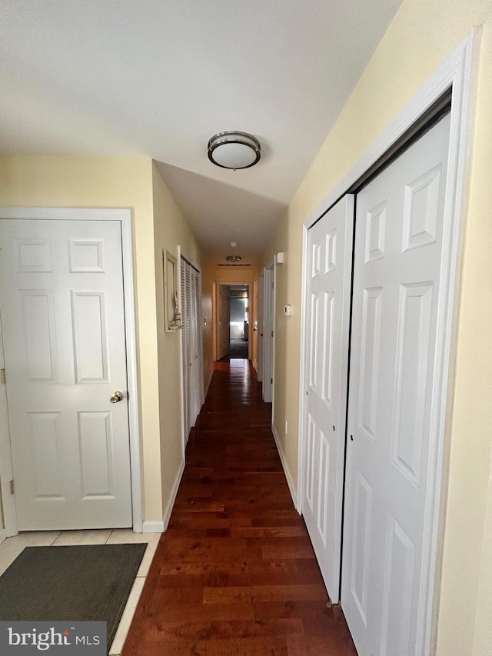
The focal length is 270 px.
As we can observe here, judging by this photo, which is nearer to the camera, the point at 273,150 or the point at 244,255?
the point at 273,150

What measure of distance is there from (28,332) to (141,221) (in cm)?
97

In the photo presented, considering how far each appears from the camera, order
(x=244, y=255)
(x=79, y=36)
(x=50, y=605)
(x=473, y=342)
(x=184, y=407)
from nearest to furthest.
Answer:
(x=473, y=342)
(x=79, y=36)
(x=50, y=605)
(x=184, y=407)
(x=244, y=255)

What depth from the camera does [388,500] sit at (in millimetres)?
906

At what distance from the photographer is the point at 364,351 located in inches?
42.8

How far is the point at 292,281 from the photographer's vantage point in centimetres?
218

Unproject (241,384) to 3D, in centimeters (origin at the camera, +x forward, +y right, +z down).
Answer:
(509, -8, 107)

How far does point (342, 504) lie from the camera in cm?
128

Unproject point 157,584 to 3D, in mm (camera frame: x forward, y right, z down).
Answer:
(1427, -476, 1375)

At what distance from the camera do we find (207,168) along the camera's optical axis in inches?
64.6

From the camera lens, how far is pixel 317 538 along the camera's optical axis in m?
1.54

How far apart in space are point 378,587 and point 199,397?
3010mm

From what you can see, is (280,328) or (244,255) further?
(244,255)

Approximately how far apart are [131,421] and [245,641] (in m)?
1.20

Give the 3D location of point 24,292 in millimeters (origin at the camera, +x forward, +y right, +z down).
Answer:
(1610, -1341, -214)

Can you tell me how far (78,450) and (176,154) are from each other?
1.91 meters

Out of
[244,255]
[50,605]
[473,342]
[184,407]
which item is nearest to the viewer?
[473,342]

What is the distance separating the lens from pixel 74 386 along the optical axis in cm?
168

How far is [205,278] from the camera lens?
464 cm

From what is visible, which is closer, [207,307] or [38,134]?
[38,134]

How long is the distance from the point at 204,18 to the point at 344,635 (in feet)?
7.94

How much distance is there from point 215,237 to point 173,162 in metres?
1.74

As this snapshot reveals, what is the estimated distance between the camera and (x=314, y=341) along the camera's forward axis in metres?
1.65
